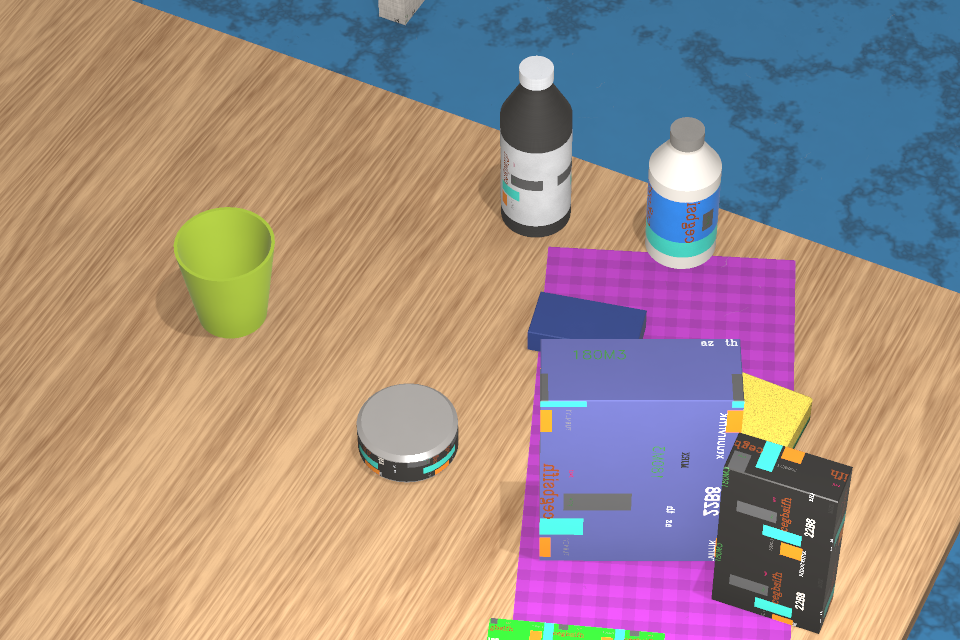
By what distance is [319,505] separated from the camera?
221.1 centimetres

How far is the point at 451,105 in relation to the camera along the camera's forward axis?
150.10 inches

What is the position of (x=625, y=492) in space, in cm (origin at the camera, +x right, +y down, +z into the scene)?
(11.5, 13.6, 209.9)

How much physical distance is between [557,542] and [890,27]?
1.94 meters

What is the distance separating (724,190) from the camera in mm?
3695

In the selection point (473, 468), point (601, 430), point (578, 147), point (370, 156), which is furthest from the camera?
point (578, 147)

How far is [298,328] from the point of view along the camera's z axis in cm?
233.9

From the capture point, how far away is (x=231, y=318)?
2306mm

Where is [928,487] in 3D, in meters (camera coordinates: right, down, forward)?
(0.373, 0.139, 2.215)

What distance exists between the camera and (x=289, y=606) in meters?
2.14

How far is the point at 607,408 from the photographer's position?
2.02 meters

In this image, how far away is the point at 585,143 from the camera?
375.9 centimetres

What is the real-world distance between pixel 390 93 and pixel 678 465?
615 mm

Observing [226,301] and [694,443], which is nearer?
[694,443]

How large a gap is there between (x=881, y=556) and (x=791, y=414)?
0.475 feet

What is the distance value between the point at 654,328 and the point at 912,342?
8.85 inches

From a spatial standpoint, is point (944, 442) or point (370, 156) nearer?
point (944, 442)
